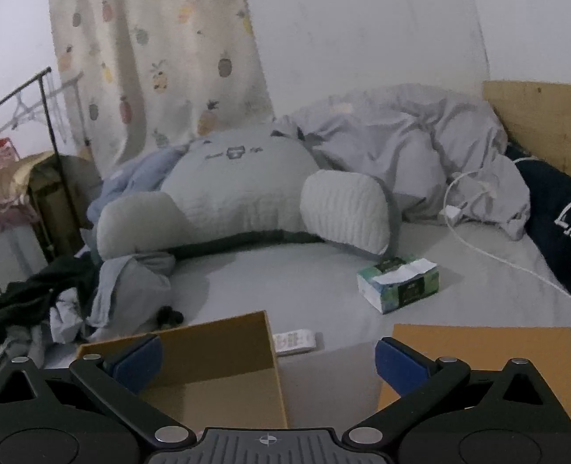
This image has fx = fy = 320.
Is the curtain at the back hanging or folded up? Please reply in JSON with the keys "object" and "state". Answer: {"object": "curtain", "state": "hanging"}
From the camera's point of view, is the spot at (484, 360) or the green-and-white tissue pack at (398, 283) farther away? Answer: The green-and-white tissue pack
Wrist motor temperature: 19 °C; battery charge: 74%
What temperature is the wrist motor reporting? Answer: 19 °C
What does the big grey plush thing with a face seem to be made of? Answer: Soft, fuzzy fabric
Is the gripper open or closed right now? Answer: The gripper is open, with its two fingers spread wide apart.
